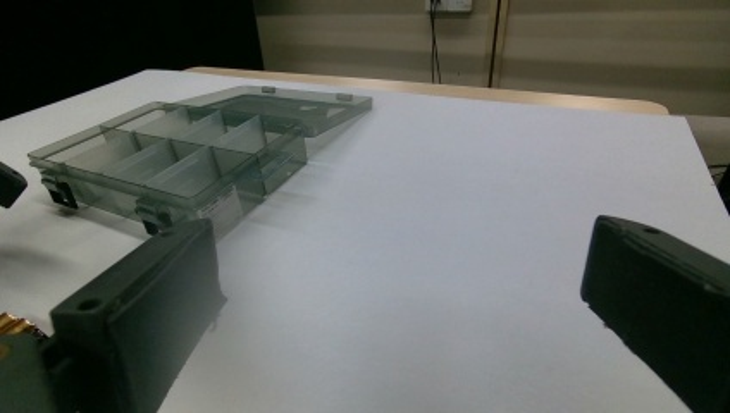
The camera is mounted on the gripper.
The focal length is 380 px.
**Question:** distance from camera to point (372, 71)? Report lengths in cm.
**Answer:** 165.8 cm.

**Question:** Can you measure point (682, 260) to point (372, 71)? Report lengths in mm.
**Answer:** 1706 mm.

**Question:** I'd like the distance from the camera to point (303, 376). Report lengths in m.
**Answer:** 0.178 m.

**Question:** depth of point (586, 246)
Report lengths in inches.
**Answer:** 9.1 in.

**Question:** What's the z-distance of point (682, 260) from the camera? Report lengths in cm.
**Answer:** 6.3 cm.

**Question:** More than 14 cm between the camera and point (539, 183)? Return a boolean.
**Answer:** True

